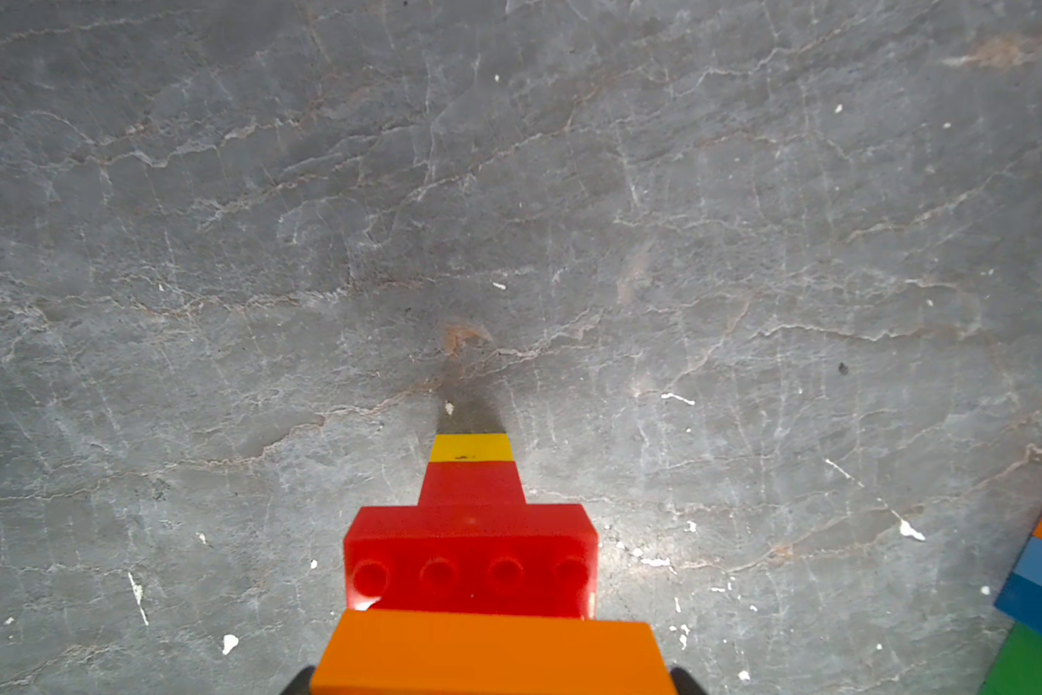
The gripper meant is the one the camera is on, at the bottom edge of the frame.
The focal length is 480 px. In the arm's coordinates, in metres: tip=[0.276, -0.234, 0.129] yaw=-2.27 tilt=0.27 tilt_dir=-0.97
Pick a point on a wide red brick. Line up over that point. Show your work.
Wide red brick: at (470, 544)
Going straight down, the gripper lands at: (493, 685)
Gap right in the picture ≈ -0.004 m
Gap up in the picture ≈ 0.014 m
Picture right, in the arm's axes = (cos(yaw), sin(yaw)) = (cos(-2.27), sin(-2.27)) = (-0.644, -0.765)
Picture up, in the arm's axes = (-sin(yaw), cos(yaw)) = (0.765, -0.644)
Move = gap right * picture right + gap up * picture up = -0.004 * (-0.644, -0.765) + 0.014 * (0.765, -0.644) = (0.013, -0.006) m
Goal = tip + move = (0.276, -0.234) + (0.013, -0.006) = (0.289, -0.240) m
Distance to move = sqrt(0.013^2 + (-0.006)^2) = 0.014 m
Lined up already (within 0.02 m)? 0.014 < 0.02, so yes
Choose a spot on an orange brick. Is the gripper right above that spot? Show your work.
Orange brick: at (495, 662)
Going straight down, the gripper lands at: (493, 685)
Gap right in the picture ≈ 0.000 m
Gap up in the picture ≈ 0.011 m
Picture right, in the arm's axes = (cos(yaw), sin(yaw)) = (cos(-2.27), sin(-2.27)) = (-0.644, -0.765)
Picture up, in the arm's axes = (-sin(yaw), cos(yaw)) = (0.765, -0.644)
Move = gap right * picture right + gap up * picture up = 0.000 * (-0.644, -0.765) + 0.011 * (0.765, -0.644) = (0.008, -0.007) m
Goal = tip + move = (0.276, -0.234) + (0.008, -0.007) = (0.284, -0.241) m
Distance to move = sqrt(0.008^2 + (-0.007)^2) = 0.011 m
Lined up (within 0.02 m)? 0.011 < 0.02, so yes
